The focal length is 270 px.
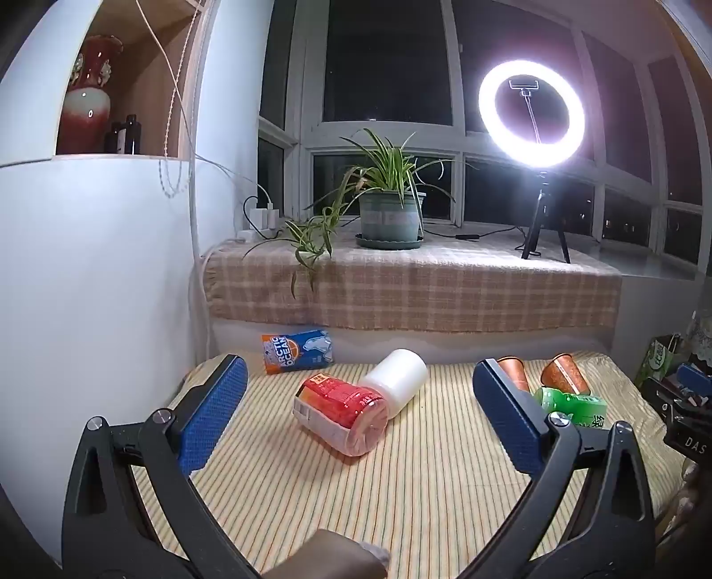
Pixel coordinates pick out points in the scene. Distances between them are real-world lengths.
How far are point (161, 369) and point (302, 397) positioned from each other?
287 millimetres

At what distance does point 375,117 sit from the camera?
3.453ft

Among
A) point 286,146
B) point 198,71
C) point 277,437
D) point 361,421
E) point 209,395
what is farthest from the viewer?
point 286,146

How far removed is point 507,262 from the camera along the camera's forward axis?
1.477ft

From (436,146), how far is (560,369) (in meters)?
1.012

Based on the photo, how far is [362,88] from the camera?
1012 millimetres

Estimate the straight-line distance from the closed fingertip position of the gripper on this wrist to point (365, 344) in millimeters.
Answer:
379

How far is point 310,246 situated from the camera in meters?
0.430

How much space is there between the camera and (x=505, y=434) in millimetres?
73

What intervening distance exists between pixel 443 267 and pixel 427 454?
29.3 cm

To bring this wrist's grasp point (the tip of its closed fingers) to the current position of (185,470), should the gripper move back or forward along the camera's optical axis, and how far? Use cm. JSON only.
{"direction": "back", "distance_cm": 7.8}

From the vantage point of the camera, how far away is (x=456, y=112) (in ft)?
3.222

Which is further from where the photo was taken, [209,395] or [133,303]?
[133,303]

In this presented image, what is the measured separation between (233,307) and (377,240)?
31.7 cm

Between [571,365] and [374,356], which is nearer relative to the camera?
[571,365]

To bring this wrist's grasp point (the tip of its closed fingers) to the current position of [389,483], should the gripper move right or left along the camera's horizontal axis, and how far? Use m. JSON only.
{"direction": "right", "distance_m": 0.036}

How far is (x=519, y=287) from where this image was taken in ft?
1.442

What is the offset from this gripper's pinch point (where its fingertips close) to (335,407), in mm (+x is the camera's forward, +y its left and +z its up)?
(147, 24, -102)

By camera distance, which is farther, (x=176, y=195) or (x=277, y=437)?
(x=176, y=195)

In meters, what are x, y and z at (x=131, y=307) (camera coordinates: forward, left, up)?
(0.315, 0.345, -0.040)

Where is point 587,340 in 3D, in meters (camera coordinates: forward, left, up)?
(0.463, -0.538, -0.136)

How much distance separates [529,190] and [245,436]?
1.413m

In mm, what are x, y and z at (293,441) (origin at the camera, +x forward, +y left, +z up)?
(305, 82, -205)

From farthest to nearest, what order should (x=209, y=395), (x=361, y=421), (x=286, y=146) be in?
(x=286, y=146) → (x=361, y=421) → (x=209, y=395)

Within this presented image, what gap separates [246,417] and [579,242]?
1589 mm

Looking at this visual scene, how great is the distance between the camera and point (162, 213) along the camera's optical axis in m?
0.374

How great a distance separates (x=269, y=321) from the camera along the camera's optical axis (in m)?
0.502
